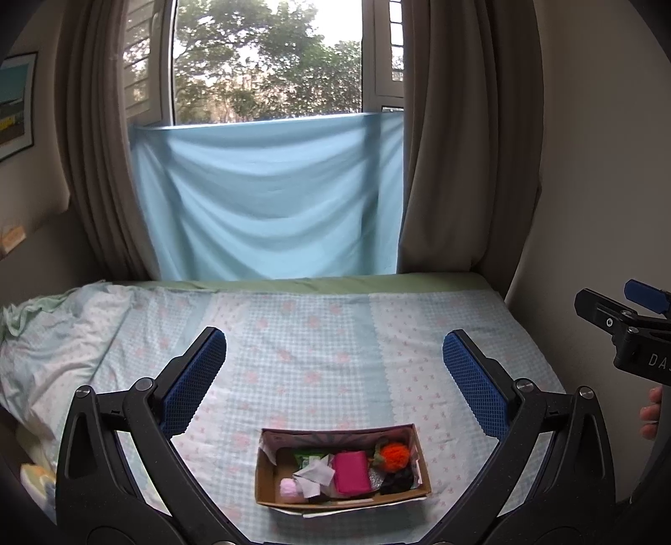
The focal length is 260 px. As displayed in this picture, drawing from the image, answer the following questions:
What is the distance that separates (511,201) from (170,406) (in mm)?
1138

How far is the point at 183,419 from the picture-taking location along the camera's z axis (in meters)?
0.068

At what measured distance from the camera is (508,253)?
0.959m

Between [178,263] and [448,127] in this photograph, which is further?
[178,263]

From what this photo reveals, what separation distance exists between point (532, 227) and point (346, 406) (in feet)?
3.234

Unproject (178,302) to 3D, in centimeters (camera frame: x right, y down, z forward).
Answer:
(-63.0, 18.3, 88.2)

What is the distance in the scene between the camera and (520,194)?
2.721 feet

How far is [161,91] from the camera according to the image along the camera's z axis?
79.0cm

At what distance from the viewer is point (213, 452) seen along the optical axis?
16.89 inches

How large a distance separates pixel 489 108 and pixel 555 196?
1.367 ft

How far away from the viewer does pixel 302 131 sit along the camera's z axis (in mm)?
957

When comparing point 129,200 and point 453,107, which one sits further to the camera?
point 129,200

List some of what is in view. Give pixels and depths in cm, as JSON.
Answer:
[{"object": "bed", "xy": [319, 336], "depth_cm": 77.9}]

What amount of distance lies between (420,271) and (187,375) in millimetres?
1081

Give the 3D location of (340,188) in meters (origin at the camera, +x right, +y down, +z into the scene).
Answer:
(0.018, -0.289, 1.081)

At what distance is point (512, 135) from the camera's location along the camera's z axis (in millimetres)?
740

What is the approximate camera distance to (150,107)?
2.684 feet

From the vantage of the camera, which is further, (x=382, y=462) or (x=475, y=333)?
(x=475, y=333)
